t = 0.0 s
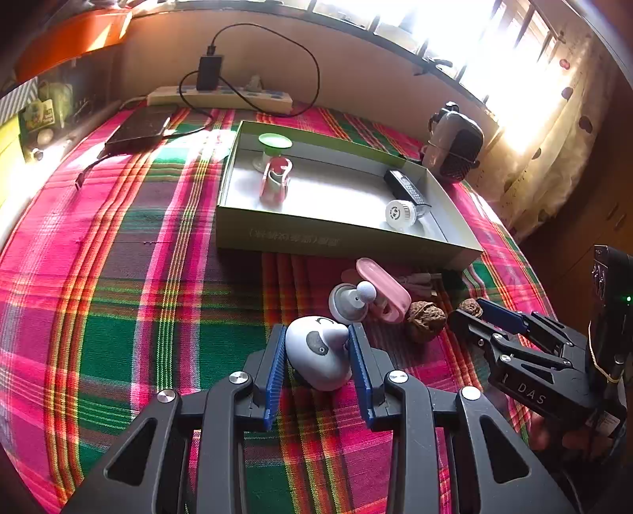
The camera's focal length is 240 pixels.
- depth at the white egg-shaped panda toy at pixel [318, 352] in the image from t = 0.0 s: 10.8 cm
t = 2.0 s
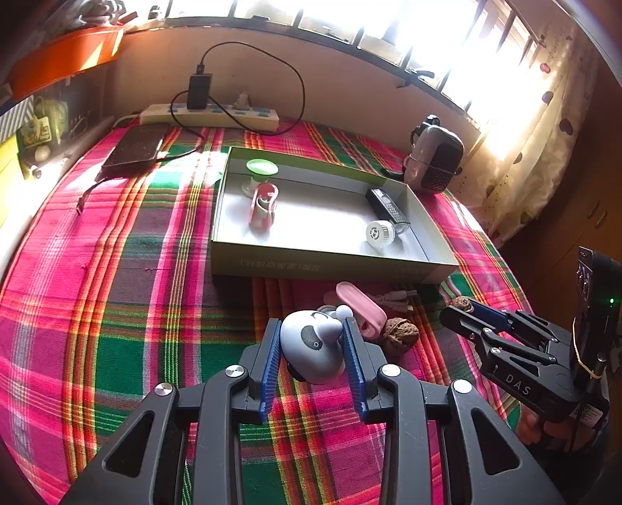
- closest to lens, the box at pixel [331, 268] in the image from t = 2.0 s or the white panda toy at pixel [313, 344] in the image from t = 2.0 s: the white panda toy
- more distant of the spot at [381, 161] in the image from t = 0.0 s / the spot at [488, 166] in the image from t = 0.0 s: the spot at [488, 166] in the image from t = 0.0 s
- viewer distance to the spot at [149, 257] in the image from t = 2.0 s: 15.8 cm
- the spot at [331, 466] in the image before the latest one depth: 9.3 cm
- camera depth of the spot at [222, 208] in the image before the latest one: 12.5 cm
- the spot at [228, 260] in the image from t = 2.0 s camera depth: 15.7 cm
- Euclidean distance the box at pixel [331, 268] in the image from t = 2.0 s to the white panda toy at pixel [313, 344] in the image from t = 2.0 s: 8.5 cm
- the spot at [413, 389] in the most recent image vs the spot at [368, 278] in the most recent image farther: the spot at [368, 278] in the most recent image
